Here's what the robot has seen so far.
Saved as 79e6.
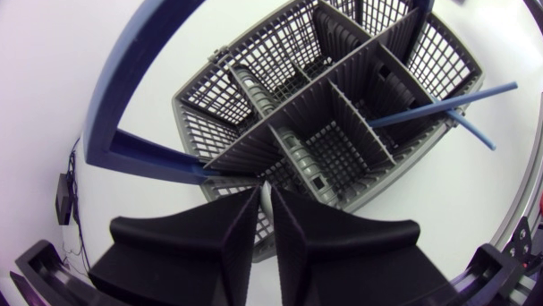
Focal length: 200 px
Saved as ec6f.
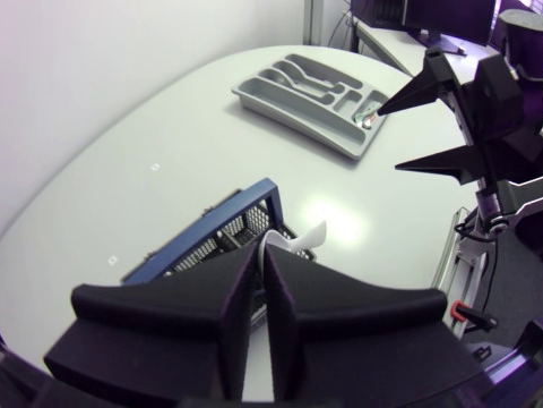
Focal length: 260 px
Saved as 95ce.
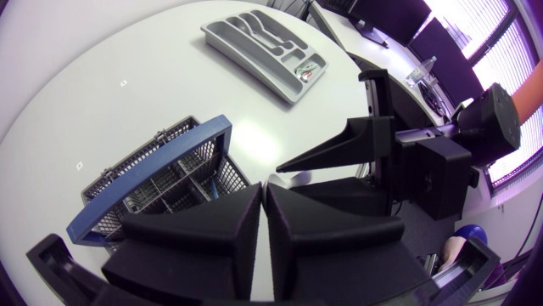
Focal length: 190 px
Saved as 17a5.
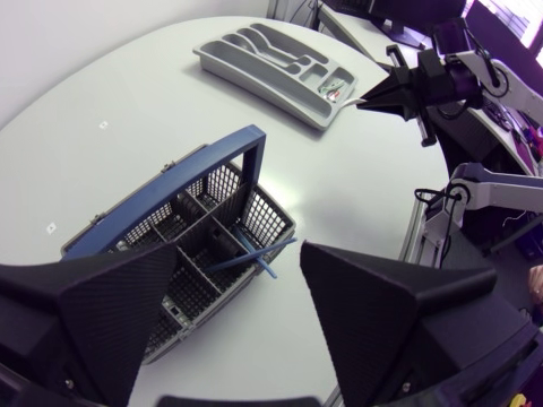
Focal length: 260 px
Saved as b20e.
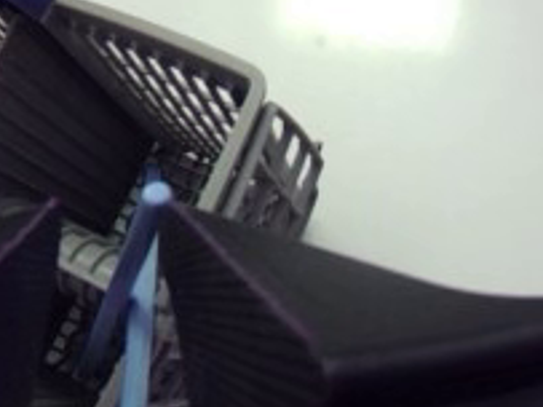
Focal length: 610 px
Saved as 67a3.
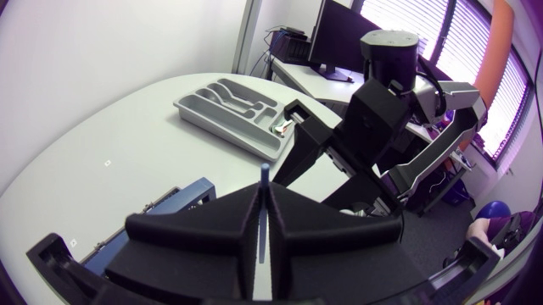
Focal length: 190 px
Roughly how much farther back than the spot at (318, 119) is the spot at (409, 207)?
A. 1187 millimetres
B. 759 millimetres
A

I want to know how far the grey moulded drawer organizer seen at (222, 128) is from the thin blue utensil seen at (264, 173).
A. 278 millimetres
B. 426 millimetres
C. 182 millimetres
B

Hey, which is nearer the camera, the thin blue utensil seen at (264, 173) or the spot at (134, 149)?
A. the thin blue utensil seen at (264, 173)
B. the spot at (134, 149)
A

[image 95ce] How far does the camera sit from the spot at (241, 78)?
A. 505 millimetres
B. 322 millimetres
A

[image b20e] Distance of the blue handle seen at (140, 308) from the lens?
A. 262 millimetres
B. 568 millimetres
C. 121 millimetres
C

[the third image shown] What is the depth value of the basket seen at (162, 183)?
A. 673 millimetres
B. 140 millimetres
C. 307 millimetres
C

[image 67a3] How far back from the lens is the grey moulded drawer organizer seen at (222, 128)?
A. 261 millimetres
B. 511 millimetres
B

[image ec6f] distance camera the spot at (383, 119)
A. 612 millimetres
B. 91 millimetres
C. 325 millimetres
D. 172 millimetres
A

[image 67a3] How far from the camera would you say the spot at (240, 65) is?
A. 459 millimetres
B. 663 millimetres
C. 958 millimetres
C

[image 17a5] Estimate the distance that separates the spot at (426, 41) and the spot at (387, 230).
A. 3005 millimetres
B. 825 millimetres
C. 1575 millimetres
C

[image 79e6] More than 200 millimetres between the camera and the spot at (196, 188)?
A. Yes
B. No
A

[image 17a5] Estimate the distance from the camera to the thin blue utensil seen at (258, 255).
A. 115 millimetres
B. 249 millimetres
B

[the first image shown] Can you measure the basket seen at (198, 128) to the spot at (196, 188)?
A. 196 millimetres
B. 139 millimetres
B

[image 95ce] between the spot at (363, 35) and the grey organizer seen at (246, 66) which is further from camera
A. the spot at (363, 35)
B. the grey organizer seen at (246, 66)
A

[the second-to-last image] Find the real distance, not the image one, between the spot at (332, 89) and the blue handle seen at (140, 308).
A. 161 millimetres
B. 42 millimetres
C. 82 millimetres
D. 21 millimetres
A

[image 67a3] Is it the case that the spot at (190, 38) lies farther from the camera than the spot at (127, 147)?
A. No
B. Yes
B

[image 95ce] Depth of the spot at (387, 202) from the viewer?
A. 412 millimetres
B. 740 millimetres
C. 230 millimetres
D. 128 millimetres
D

